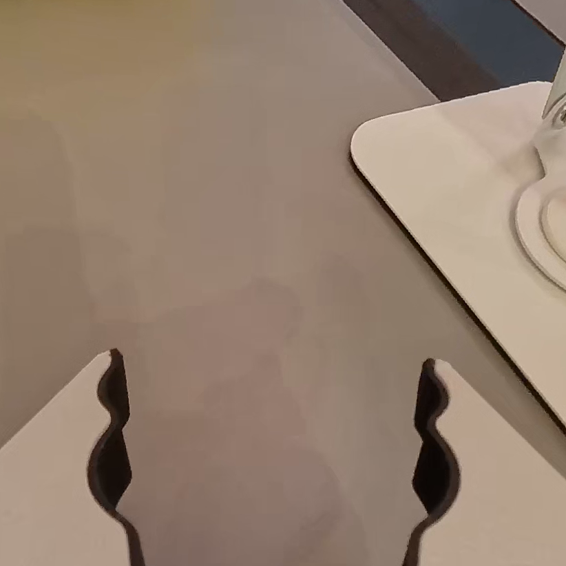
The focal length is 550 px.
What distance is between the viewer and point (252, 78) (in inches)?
12.94

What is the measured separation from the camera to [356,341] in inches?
8.91

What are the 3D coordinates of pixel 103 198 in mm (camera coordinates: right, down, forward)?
(-79, -32, 255)

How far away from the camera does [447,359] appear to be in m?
0.228

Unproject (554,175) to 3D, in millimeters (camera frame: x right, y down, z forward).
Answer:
(136, -48, 303)

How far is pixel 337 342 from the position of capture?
225 millimetres

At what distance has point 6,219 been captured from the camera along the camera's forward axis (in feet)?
0.786

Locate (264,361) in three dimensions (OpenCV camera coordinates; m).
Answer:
(-0.008, 0.033, 0.213)

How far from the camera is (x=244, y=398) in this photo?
0.660 feet

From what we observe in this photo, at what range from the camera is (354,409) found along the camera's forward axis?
20.5cm

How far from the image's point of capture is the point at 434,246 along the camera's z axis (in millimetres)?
262

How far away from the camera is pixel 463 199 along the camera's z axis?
286mm
